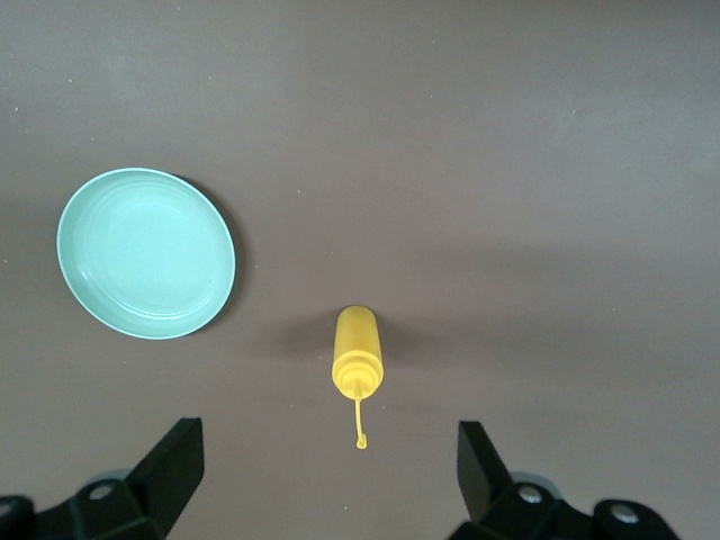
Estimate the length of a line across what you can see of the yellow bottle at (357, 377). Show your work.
Physical span: about 4.7 cm
Endpoints: (332, 377), (383, 377)
Span in pixels = 383 - 332 = 51 px
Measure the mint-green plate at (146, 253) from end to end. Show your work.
Physical span: about 19.8 cm
Endpoints: (63, 212), (228, 294)
Span in pixels = sqrt((228 - 63)^2 + (294 - 212)^2) = 184 px
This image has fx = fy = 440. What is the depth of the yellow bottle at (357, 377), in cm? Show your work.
Distance = focal length * physical span / span in pixels = 440 * 4.7 / 51 = 40.5 cm
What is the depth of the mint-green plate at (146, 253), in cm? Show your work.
Distance = focal length * physical span / span in pixels = 440 * 19.8 / 184 = 47.3 cm
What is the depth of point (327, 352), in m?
0.547
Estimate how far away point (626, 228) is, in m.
0.509
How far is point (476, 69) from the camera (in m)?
0.462
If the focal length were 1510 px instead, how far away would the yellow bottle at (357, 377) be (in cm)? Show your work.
Distance = focal length * physical span / span in pixels = 1510 * 4.7 / 51 = 139.2 cm
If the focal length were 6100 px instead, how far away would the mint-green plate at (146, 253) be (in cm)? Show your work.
Distance = focal length * physical span / span in pixels = 6100 * 19.8 / 184 = 656.4 cm
